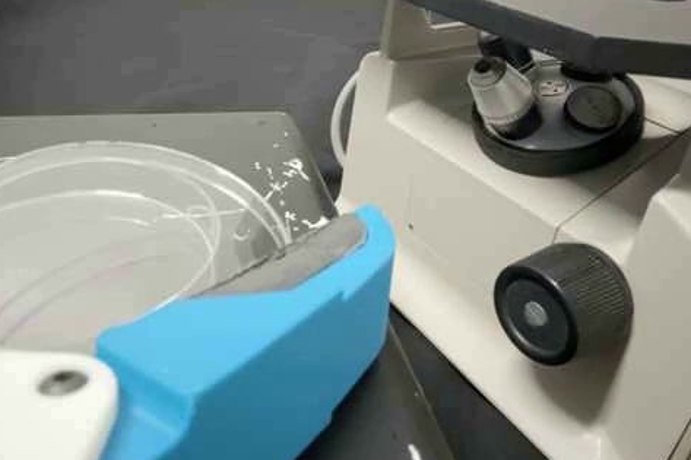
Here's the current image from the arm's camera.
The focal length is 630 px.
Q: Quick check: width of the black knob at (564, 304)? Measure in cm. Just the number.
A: 5.0
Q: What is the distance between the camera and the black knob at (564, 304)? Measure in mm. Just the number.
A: 236
